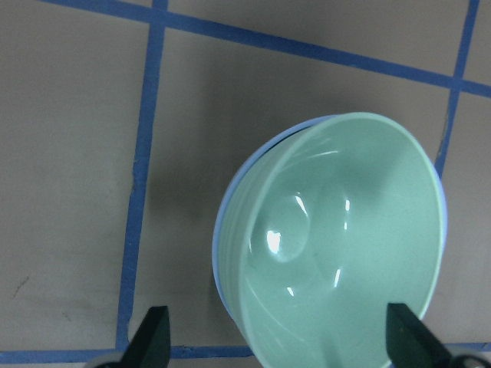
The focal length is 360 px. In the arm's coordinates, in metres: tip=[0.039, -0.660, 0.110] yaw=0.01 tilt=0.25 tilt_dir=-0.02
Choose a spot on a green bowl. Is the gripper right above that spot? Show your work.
Green bowl: at (331, 225)
Going straight down, the gripper lands at: (228, 244)
Error right in the picture ~ 0.078 m
Error up in the picture ~ 0.011 m
Picture right, in the arm's axes = (cos(yaw), sin(yaw)) = (cos(0.01), sin(0.01)) = (1.000, 0.010)
Picture up, in the arm's axes = (-sin(yaw), cos(yaw)) = (-0.010, 1.000)
Move = error right * picture right + error up * picture up = 0.078 * (1.000, 0.010) + 0.011 * (-0.010, 1.000) = (0.078, 0.012) m
Target = tip + move = (0.039, -0.660) + (0.078, 0.012) = (0.117, -0.648) m
Distance to move = sqrt(0.078**2 + 0.012**2) = 0.079 m
Lined up (within 0.02 m)? 0.079 >= 0.02, so no
